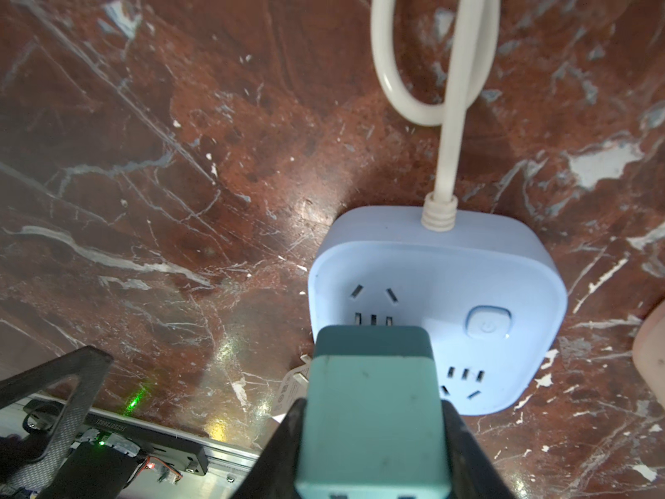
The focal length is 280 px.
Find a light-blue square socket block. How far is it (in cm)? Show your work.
Position in the image: (372, 451)
Edges: (304, 412), (442, 412)
Size in the image = 442 − 304 = 138 px
Actual size ≈ 3.8 cm
Distance = focal length × actual size / size in the image = 280 × 3.8 / 138 = 7.7 cm
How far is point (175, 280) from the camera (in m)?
0.17
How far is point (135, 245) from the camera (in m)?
0.16
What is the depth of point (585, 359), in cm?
15.3
